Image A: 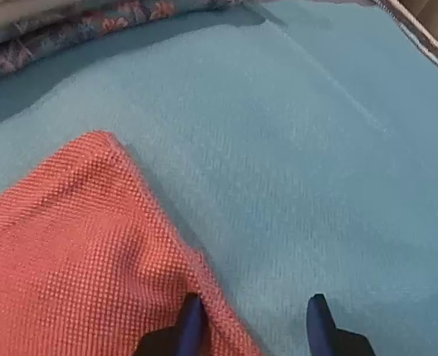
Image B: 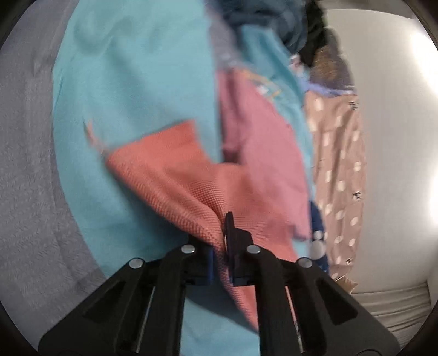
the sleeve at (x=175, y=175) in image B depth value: 0.12 m.
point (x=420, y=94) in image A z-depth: 0.27 m.
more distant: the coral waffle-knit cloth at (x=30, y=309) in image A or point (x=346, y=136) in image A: Point (x=346, y=136) in image A.
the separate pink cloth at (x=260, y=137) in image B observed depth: 0.24 m.
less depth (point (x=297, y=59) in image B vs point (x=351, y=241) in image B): Point (x=297, y=59) in image B.
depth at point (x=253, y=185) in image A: 0.15 m.
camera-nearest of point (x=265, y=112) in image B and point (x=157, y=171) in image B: Point (x=157, y=171) in image B.
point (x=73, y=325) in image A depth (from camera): 0.10 m.
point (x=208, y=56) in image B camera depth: 0.19 m.
